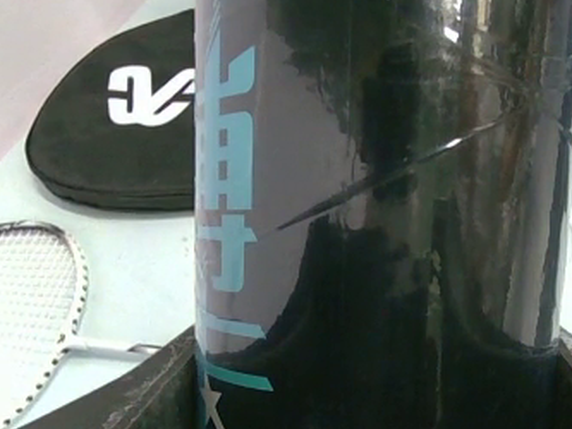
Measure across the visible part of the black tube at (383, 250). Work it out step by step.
True size ~ 5.8 cm
Edges: (200, 248), (562, 252)
Size in pixels = sqrt((562 - 200)**2 + (252 - 248)**2) = 362 px
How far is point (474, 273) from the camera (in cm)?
9.7
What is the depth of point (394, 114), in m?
0.091
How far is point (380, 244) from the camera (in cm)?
9.4
